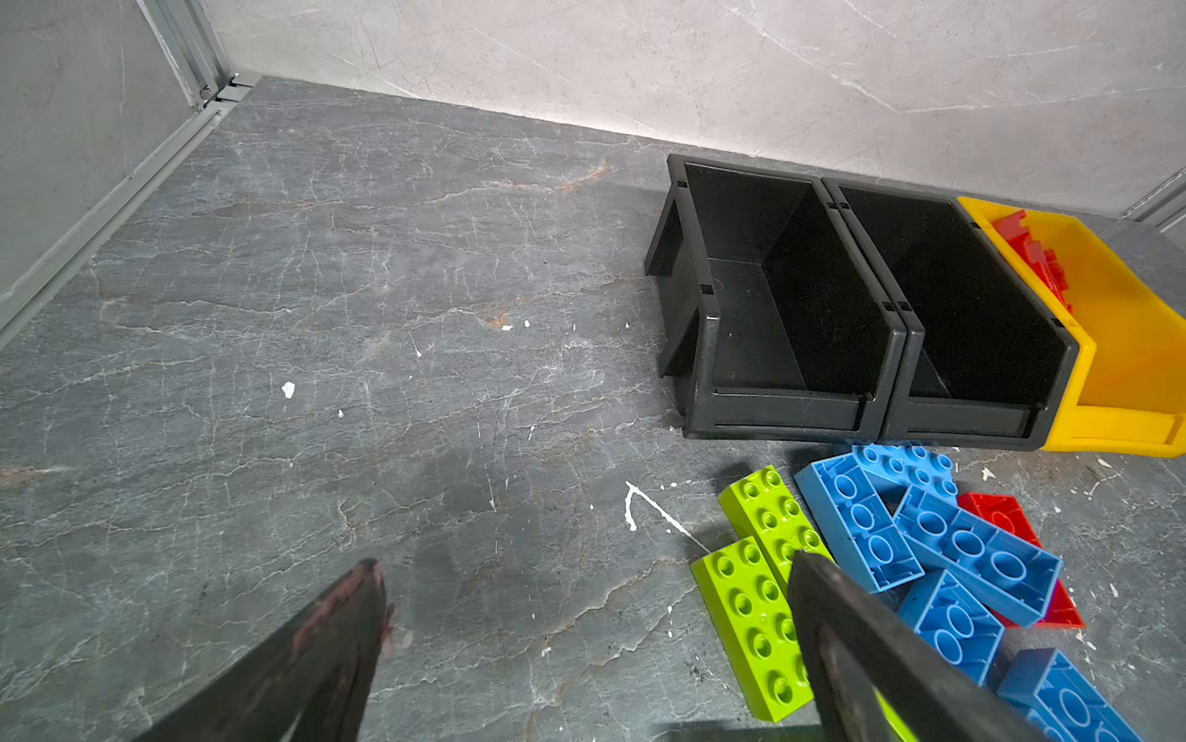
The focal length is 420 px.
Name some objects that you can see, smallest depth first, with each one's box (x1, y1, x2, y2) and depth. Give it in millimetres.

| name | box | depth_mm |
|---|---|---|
| green toy brick | [692, 537, 814, 722] | 194 |
| blue toy brick | [998, 649, 1141, 742] | 200 |
| blue toy brick | [893, 487, 1062, 628] | 210 |
| blue toy brick | [898, 569, 1004, 685] | 212 |
| blue toy brick | [794, 454, 924, 592] | 227 |
| green toy brick | [718, 466, 832, 594] | 228 |
| blue toy brick | [852, 445, 959, 508] | 253 |
| red toy brick | [957, 492, 1085, 629] | 254 |
| black plastic bin | [823, 178, 1079, 450] | 294 |
| red toy brick | [992, 210, 1073, 313] | 301 |
| black plastic bin | [644, 155, 906, 443] | 327 |

